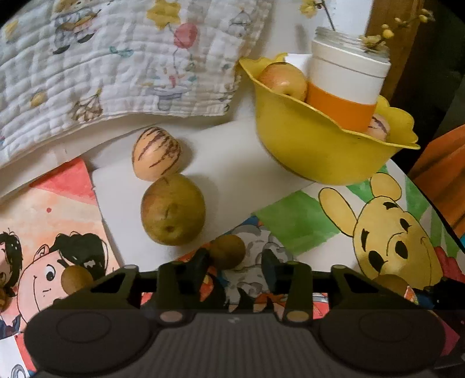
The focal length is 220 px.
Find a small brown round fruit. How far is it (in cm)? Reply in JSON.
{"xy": [228, 251], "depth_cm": 15.2}
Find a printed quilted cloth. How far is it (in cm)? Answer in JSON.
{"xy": [116, 58], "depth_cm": 12.8}
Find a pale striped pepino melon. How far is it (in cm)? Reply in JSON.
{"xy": [157, 157], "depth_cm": 18.3}
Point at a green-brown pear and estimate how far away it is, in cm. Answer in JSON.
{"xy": [173, 214], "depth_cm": 13.9}
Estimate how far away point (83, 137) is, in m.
0.17
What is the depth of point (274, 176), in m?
0.24
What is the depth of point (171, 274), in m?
0.09
